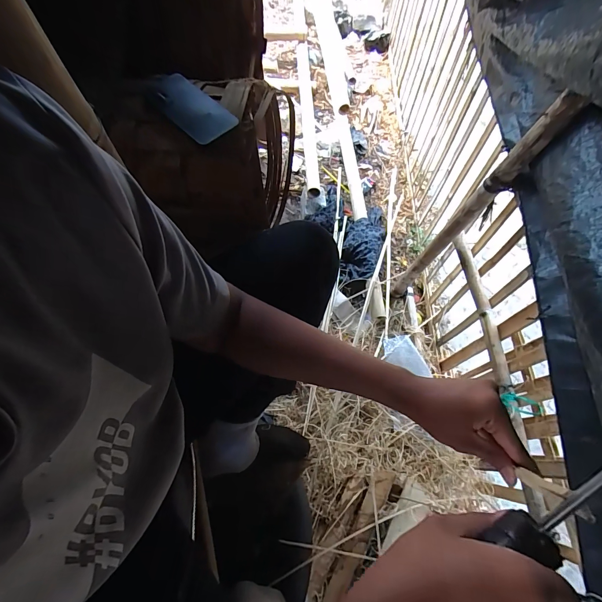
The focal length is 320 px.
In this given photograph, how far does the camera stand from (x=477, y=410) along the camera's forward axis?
0.335m

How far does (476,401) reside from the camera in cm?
33.5

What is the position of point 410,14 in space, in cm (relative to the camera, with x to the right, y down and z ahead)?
(57.0, -148.9, 167.6)

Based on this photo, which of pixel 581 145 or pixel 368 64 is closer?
pixel 581 145

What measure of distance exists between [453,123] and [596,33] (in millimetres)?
1008

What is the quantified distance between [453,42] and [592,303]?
4.182 ft

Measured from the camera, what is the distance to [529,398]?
780 mm

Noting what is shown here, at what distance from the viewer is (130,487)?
335 mm

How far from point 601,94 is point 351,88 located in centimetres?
164.0

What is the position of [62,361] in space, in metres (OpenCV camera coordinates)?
(-0.179, 0.045, 0.243)

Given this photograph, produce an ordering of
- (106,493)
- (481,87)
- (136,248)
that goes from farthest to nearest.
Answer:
(481,87)
(106,493)
(136,248)

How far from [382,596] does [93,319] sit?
283 millimetres

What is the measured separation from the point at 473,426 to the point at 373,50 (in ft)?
7.801

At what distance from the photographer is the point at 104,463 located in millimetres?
314

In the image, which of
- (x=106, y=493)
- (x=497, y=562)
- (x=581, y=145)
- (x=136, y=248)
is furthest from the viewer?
(x=581, y=145)

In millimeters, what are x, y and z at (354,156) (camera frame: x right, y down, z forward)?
(274, -736, 1643)

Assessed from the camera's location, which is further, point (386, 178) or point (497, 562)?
point (386, 178)

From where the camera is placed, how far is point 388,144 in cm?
177.2

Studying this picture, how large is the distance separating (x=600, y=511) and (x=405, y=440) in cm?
53.7

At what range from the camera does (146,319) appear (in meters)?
0.292

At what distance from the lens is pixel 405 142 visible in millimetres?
1780

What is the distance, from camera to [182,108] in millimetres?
493

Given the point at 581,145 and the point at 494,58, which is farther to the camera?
the point at 494,58
